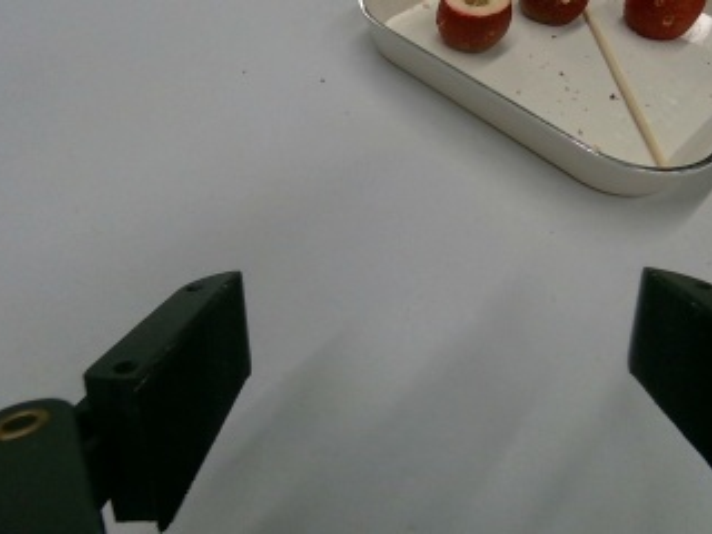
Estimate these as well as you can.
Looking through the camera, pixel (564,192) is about 158 mm away.
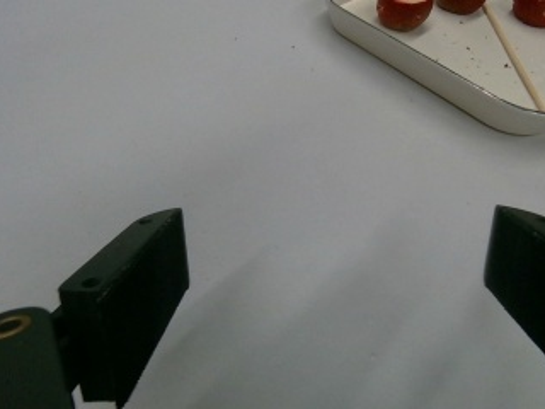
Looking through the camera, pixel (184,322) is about 117 mm away.
